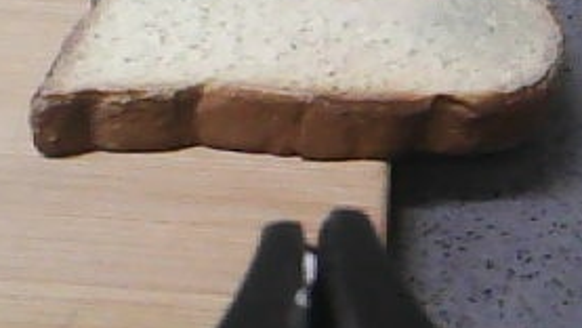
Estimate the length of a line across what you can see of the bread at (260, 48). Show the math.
Physical size ≈ 13.5 cm
Edges: (64, 45), (562, 53)
Apparent size = √((562 - 64)² + (53 - 45)²) = 498 px
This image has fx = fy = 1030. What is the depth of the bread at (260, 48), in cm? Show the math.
Distance = focal length · physical size / apparent size = 1030 · 13.5 / 498 = 27.9 cm
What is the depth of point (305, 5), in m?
0.306
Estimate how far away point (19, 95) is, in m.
0.293
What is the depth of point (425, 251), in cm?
25.7
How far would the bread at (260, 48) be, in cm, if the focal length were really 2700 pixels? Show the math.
Distance = focal length · physical size / apparent size = 2700 · 13.5 / 498 = 73.2 cm
